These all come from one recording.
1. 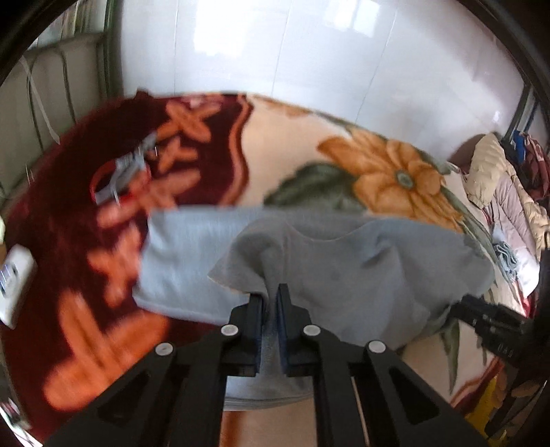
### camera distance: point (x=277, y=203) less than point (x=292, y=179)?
Yes

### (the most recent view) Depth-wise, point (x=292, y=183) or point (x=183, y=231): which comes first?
Point (x=183, y=231)

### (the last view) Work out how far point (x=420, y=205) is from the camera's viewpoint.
422 mm

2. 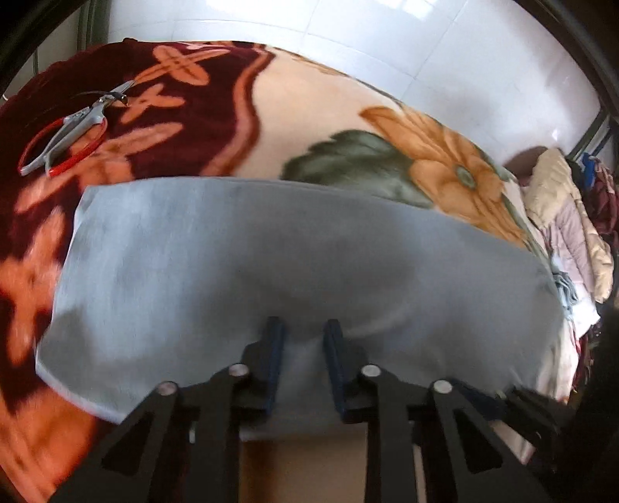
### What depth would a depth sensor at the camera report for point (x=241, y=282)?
120 mm

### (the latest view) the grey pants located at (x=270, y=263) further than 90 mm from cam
Yes

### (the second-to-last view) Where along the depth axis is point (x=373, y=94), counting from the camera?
559 mm

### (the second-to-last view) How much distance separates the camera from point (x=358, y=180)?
422 mm

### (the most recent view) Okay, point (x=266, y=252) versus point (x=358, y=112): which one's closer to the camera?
Point (x=266, y=252)

